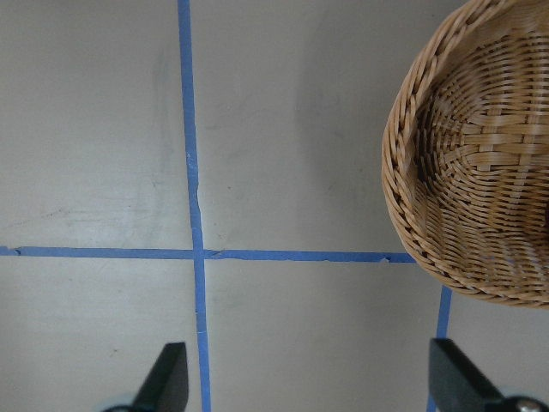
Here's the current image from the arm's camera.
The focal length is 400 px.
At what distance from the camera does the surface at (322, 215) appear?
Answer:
Its depth is about 36 centimeters.
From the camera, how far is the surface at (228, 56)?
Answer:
Somewhere near 33 centimeters.
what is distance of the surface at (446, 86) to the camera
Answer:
That's 32 centimeters.
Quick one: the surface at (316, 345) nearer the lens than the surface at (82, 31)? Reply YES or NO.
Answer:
NO
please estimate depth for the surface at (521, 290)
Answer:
Its depth is about 31 centimeters.
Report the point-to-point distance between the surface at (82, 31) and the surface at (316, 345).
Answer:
Best guess: 36 centimeters.
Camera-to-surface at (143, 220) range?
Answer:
I'd say 37 centimeters.
